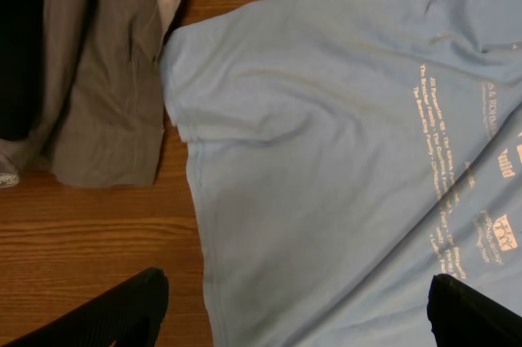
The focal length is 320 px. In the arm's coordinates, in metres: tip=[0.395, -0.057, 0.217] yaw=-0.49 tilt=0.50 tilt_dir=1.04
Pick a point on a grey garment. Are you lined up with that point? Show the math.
Grey garment: pixel (390, 121)
Going straight down, the gripper lands at: (293, 218)
Error right in the picture ≈ 0.098 m
Error up in the picture ≈ 0.100 m
Picture right, in the arm's axes = (cos(yaw), sin(yaw)) = (cos(-0.49), sin(-0.49)) = (0.882, -0.471)
Picture up, in the arm's axes = (-sin(yaw), cos(yaw)) = (0.471, 0.882)
Move = error right · picture right + error up · picture up = 0.098 · (0.882, -0.471) + 0.100 · (0.471, 0.882) = (0.134, 0.042) m
New position = tip + move = (0.395, -0.057) + (0.134, 0.042) = (0.529, -0.015) m
Length of the move = √(0.134² + 0.042²) = 0.140 m
Lined up (within 0.02 m)? 0.140 ≥ 0.02, so no
